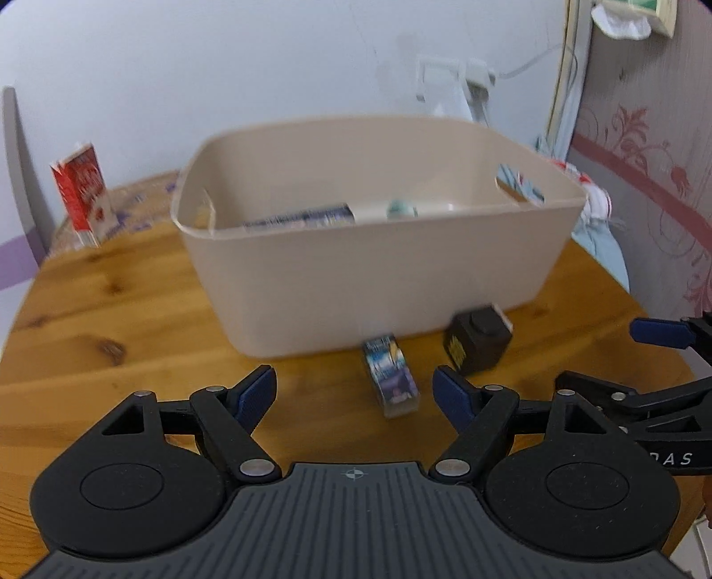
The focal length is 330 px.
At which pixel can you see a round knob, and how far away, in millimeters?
(479, 341), 205 millimeters

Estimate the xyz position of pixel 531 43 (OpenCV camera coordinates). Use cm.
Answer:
(39.8, -56.1, 50.9)

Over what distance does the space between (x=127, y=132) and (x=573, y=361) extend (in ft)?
2.37

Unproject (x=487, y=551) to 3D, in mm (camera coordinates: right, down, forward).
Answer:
(21, 41, 37)

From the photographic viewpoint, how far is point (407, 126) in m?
0.32

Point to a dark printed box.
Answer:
(303, 218)

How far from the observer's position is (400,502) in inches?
2.00

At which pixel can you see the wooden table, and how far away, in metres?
[111,321], 0.255 metres

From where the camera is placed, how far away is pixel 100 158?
17.56 inches

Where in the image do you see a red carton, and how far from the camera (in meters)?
[82,196], 0.297 meters

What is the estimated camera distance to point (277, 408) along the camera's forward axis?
209 millimetres

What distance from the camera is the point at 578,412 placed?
0.08m

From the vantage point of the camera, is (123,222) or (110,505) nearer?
(110,505)

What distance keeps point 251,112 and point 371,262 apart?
488mm

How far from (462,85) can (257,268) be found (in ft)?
2.07

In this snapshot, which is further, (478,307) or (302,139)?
(302,139)

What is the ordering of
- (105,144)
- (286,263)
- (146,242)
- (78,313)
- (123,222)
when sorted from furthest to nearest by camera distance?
(105,144), (123,222), (146,242), (78,313), (286,263)

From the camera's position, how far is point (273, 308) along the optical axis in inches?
7.31

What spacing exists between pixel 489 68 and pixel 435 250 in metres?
0.55

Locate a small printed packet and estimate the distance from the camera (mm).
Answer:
(392, 377), 204 mm

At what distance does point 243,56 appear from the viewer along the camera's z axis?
1.404 ft

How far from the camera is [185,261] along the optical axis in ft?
1.05
